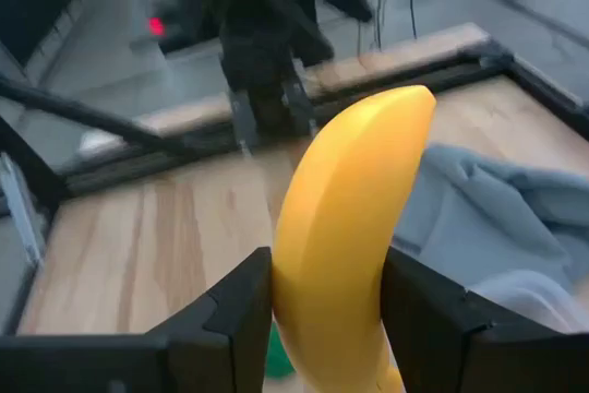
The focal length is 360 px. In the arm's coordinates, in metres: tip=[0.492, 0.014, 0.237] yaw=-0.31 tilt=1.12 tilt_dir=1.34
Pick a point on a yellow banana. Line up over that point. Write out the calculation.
Yellow banana: at (349, 251)
Spot straight below the gripper: (324, 258)
Offset right in the image ≈ 0.007 m
Offset up in the image ≈ -0.010 m
Image right, in the arm's axes = (cos(yaw), sin(yaw)) = (cos(-0.31), sin(-0.31)) = (0.952, -0.305)
Image up, in the arm's axes = (-sin(yaw), cos(yaw)) = (0.305, 0.952)
Move = offset right * image right + offset up * image up = 0.007 * (0.952, -0.305) + (-0.010) * (0.305, 0.952) = (0.004, -0.012) m
Goal = tip + move = (0.492, 0.014) + (0.004, -0.012) = (0.496, 0.002) m
Distance to move = sqrt(0.004^2 + (-0.012)^2) = 0.013 m
Already lined up (within 0.02 m)? 0.013 < 0.02, so yes
